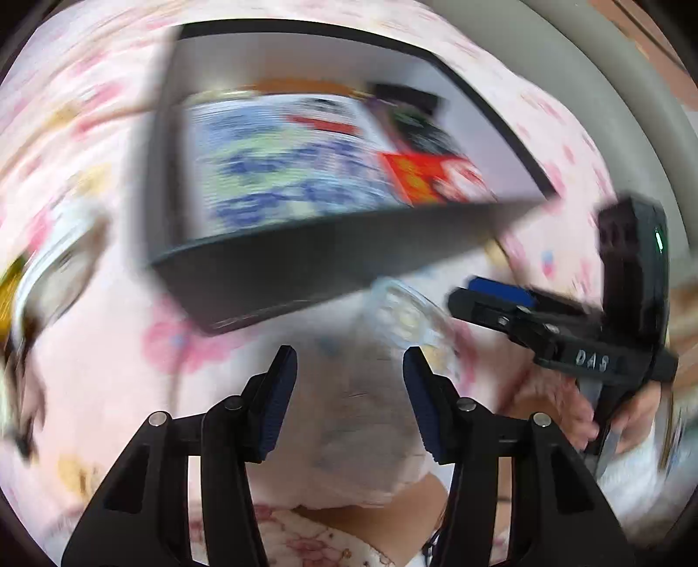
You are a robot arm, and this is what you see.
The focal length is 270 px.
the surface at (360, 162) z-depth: 200 mm
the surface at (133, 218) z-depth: 149 mm
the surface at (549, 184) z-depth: 190 mm
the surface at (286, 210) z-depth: 167 mm
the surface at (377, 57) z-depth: 250 mm
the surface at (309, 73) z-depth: 247 mm
